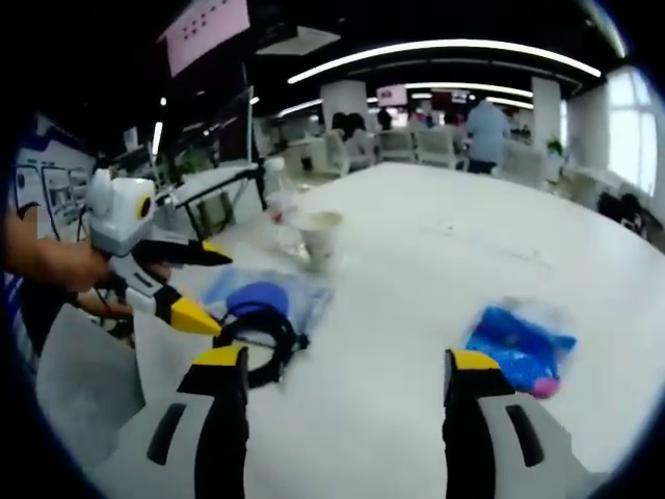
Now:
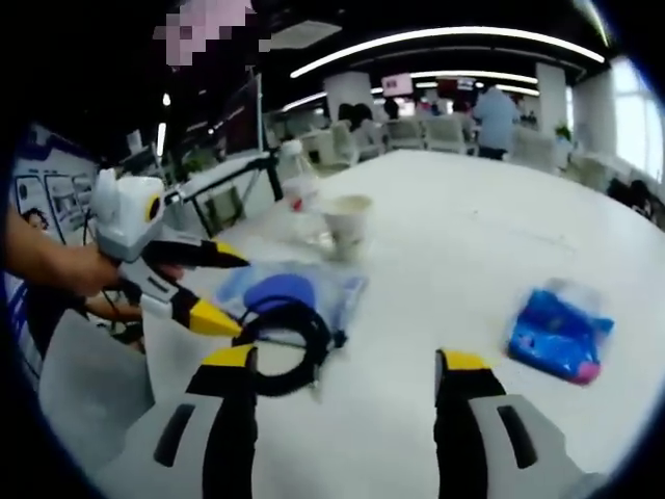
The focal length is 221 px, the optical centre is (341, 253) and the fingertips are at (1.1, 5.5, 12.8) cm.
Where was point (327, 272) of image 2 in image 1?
[302, 283]
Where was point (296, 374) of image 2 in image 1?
[264, 371]
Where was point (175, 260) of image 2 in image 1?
[162, 258]
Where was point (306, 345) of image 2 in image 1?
[275, 346]
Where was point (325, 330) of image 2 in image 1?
[292, 333]
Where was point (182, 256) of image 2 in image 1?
[169, 254]
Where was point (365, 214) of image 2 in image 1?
[337, 230]
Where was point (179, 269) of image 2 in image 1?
[166, 268]
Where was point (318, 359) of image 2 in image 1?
[284, 359]
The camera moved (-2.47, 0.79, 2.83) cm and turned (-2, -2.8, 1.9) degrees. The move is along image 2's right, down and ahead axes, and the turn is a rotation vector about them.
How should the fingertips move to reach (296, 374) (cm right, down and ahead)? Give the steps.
Same point in image 1: (264, 371)
Lens distortion: too large to triangulate
Depth: about 17.9 cm
Right of the camera: about -4.2 cm
Down from the camera: about 11.3 cm
From the fingertips = (right, down, depth) - fingertips = (-4.2, 11.3, 17.9) - (1.1, 5.5, 12.8) = (-5.3, 5.8, 5.1) cm
Between the fingers? no
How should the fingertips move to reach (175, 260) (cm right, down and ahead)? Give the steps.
Same point in image 1: (162, 258)
Lens distortion: too large to triangulate
Depth: about 19.0 cm
Right of the camera: about -18.2 cm
Down from the camera: about 0.8 cm
From the fingertips = (right, down, depth) - fingertips = (-18.2, 0.8, 19.0) - (1.1, 5.5, 12.8) = (-19.3, -4.7, 6.2) cm
Between the fingers? no
